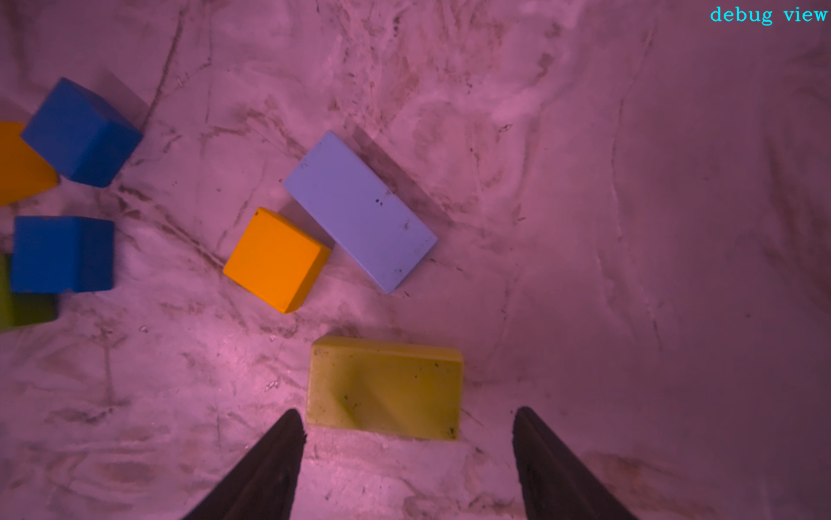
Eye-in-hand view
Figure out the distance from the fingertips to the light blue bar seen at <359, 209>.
7.4 cm.

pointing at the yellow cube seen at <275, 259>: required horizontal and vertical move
Left 5.2 cm, then up 3.4 cm.

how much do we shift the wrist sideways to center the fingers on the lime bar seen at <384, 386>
Left 0.9 cm.

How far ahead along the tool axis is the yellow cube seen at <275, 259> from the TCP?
4.3 cm.

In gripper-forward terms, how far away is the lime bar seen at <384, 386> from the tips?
1.9 cm.

